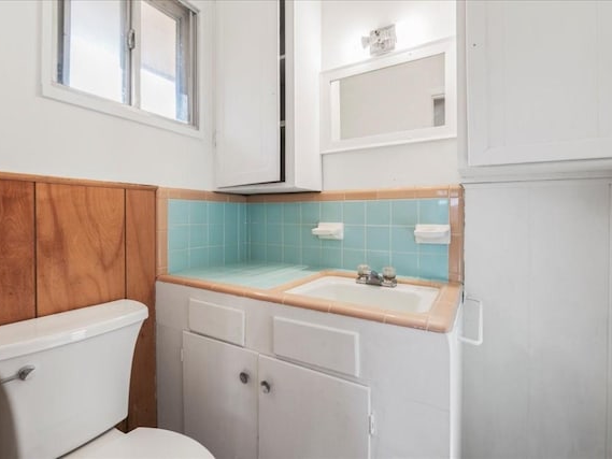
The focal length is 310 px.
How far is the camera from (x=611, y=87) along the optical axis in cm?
84

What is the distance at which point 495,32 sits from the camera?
942mm

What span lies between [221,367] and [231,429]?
0.23 metres

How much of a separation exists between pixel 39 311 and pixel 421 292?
142 cm

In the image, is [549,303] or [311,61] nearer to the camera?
[549,303]

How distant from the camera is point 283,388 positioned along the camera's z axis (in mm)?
1049

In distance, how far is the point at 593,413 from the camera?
1.15 meters

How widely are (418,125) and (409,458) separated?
1264 millimetres

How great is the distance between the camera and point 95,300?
4.01 feet

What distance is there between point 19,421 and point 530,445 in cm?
173

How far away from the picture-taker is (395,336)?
865 millimetres

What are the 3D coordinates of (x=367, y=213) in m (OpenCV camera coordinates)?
(0.30, -0.08, 1.56)

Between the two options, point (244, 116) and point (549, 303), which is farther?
point (244, 116)

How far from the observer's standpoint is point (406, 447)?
0.86 metres

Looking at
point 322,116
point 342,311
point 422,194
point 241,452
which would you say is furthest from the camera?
point 322,116

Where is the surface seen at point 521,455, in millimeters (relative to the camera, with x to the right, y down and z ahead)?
(827, 872, 1235)

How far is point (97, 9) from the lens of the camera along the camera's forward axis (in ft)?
4.21

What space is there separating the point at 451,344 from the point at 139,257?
1.28 metres

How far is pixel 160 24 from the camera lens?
1565 mm

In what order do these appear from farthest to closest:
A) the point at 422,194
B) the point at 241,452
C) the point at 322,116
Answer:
1. the point at 322,116
2. the point at 422,194
3. the point at 241,452

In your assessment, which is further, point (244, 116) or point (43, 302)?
point (244, 116)

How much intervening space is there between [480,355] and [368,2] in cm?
170

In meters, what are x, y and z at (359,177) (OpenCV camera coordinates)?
(0.27, -0.26, 1.60)
